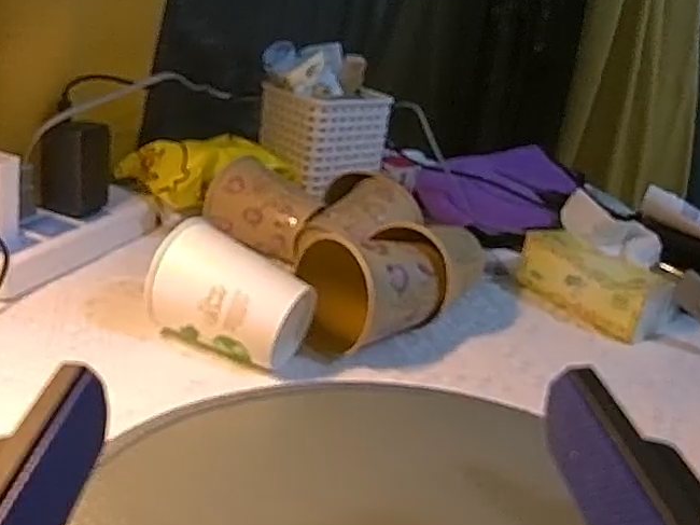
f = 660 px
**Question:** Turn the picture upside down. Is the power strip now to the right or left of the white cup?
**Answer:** right

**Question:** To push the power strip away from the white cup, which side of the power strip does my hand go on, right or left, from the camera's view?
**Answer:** right

